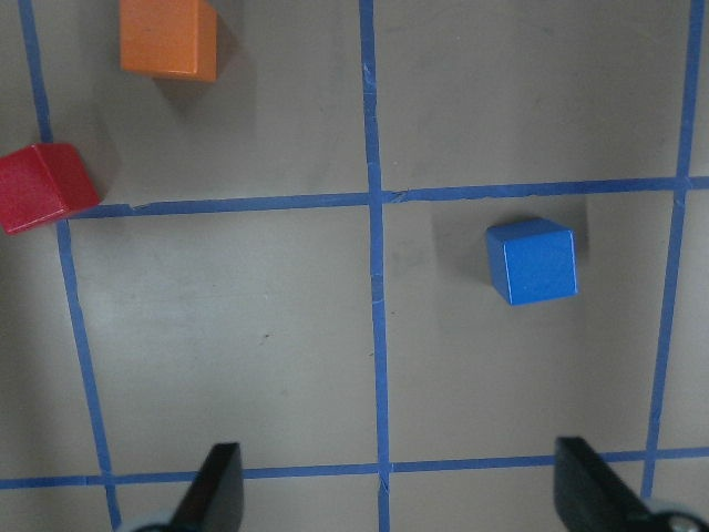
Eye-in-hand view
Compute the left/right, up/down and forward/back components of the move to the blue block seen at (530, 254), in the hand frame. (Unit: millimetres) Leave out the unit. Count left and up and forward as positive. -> [-108, 48, 203]
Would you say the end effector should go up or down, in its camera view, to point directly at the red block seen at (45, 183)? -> up
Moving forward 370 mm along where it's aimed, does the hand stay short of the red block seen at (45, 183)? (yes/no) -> No.
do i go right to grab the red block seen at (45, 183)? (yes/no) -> No.
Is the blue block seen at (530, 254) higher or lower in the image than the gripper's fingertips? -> Higher.
